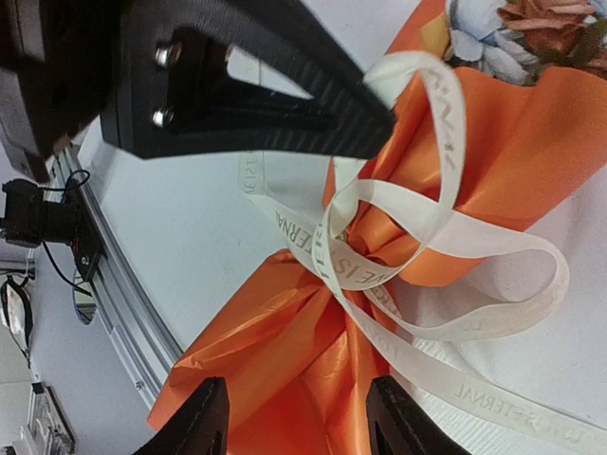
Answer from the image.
[request] Say right or left: where is the white ribbon at (441, 229) relative to the gripper jaws in the photo?
[reply] Right.
[request] Considering the location of the white ribbon at (441, 229), what displacement along the camera's left/right, up/down and forward/back would the orange paper at (298, 365) need to reach it? I need it in centimeters.
[reply] Right by 6.0 centimeters / up by 6.9 centimeters / back by 2.9 centimeters.
